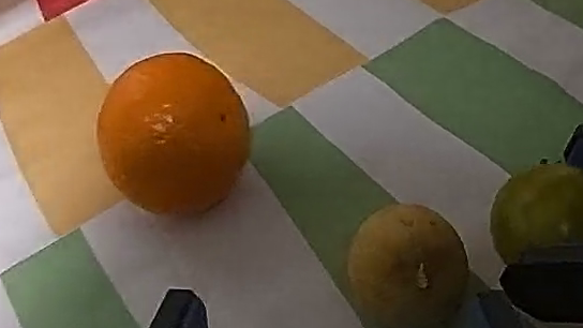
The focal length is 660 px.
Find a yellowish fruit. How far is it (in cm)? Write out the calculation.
Position in the image: (409, 268)
Edges: (344, 270), (469, 270)
Apparent size = 469 - 344 = 125 px
Physical size: about 2.7 cm
Distance from the camera = focal length * physical size / apparent size = 660 * 2.7 / 125 = 14.3 cm
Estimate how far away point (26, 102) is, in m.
0.214
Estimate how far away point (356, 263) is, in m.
0.138
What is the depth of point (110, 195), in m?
0.180
